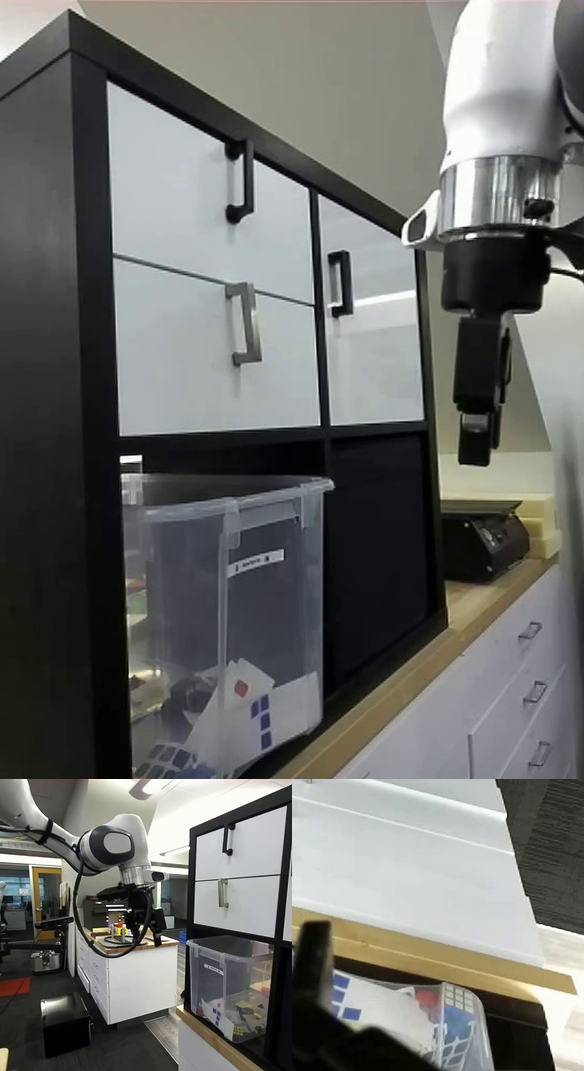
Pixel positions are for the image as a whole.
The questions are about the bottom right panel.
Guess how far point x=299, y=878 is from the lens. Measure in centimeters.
About 67.6 cm.

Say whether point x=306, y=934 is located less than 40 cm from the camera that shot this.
yep

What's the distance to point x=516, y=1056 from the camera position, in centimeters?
Somewhere near 56.6 cm.

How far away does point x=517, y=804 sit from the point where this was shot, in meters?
Its depth is about 1.511 m.

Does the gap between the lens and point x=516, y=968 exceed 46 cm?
yep

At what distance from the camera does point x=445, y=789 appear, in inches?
44.3 in.

